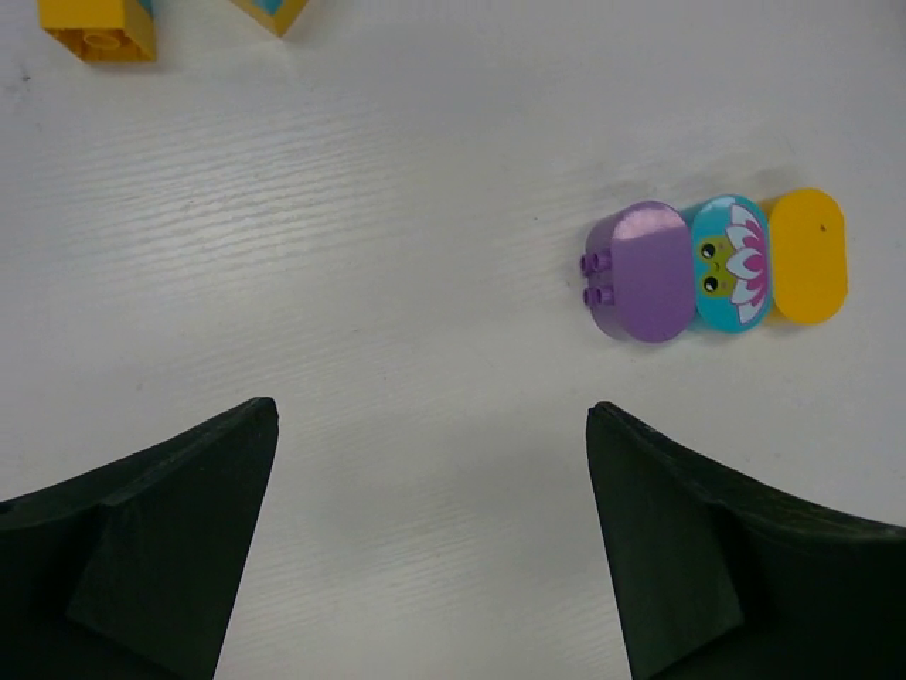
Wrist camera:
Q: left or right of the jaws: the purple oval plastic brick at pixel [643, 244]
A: right
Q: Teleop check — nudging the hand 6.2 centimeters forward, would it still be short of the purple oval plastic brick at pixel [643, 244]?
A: Yes.
